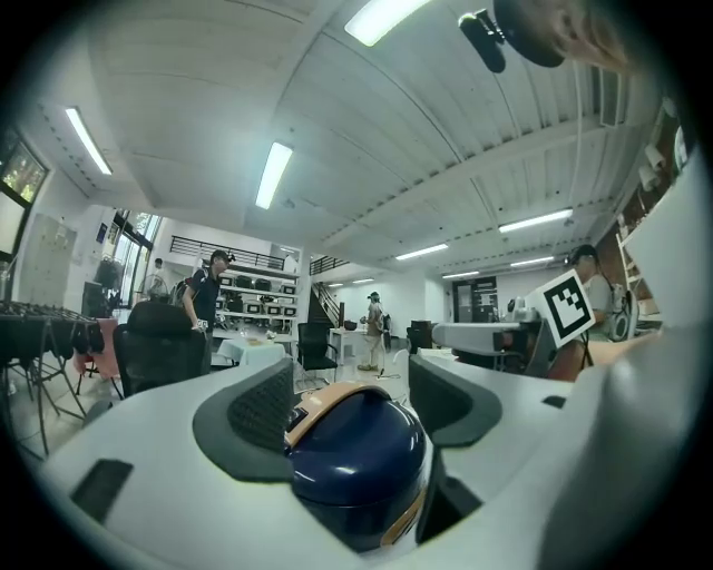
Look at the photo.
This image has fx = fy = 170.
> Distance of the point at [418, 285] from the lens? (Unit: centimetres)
about 480.7 centimetres
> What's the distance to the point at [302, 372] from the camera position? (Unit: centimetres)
about 263.1 centimetres
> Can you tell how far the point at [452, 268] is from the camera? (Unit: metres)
about 4.902 metres
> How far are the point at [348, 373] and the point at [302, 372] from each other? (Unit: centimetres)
about 83.1 centimetres
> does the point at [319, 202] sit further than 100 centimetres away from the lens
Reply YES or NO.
YES
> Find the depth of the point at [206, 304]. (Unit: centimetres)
about 136.8 centimetres
